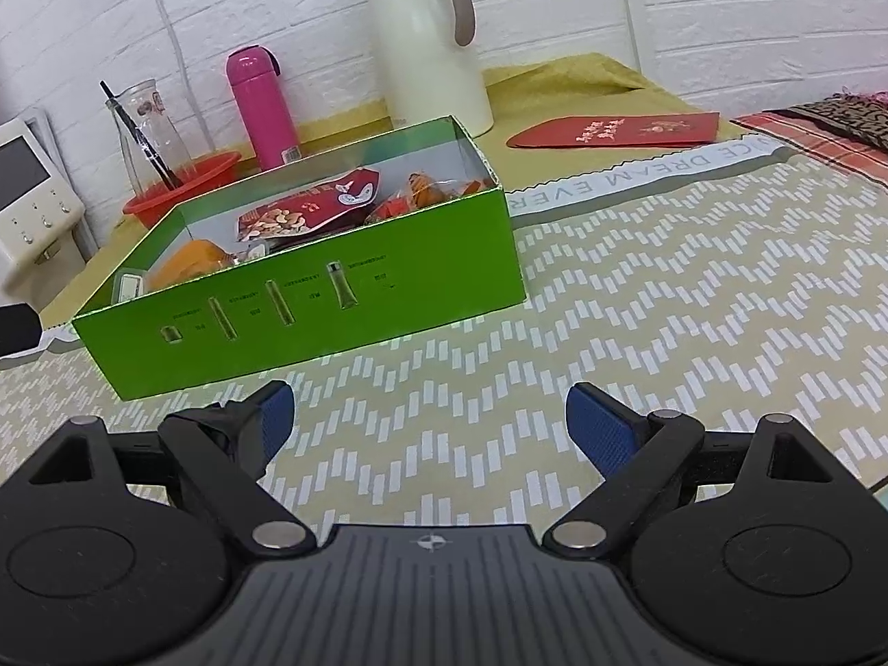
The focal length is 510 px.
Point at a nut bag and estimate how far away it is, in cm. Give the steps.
Position in the image: (308, 217)
Edge pixels: (240, 241), (377, 188)
Span in the image = sqrt((377 - 240)^2 + (241 - 188)^2) = 147 px
True span ≈ 9.9 cm
Depth = focal length * true span / span in the image = 510 * 9.9 / 147 = 34.3 cm
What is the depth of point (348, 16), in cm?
65.7
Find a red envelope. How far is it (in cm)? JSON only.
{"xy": [617, 131], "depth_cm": 49.3}
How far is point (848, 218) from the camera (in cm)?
24.9
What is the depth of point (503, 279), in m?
0.27
